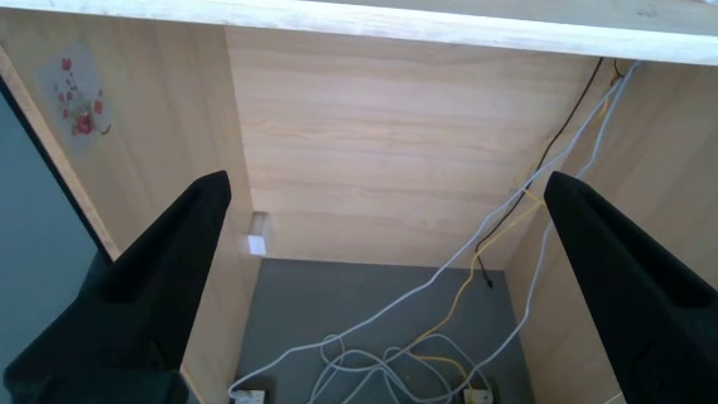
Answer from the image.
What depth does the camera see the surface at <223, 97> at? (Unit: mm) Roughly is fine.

834

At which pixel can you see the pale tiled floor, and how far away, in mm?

pale tiled floor not visible

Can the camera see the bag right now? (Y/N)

N

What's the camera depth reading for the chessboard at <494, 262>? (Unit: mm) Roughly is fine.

not visible

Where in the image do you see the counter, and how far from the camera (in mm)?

<335, 17>, 191 millimeters

